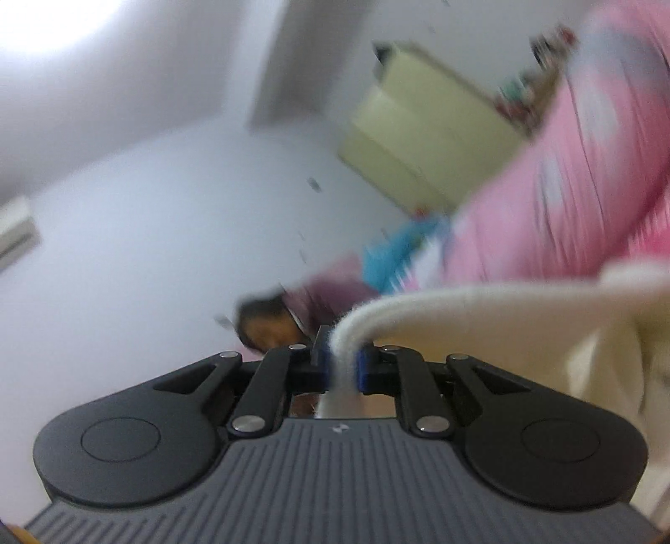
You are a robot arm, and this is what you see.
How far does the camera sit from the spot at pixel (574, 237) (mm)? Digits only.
413
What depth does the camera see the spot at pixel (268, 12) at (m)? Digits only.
1.579
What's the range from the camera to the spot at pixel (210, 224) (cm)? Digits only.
174.2
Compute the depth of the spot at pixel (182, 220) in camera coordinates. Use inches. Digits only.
66.1
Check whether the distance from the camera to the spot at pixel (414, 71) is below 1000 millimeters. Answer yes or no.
no
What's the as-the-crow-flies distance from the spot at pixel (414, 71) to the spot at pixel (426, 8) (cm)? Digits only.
66.7
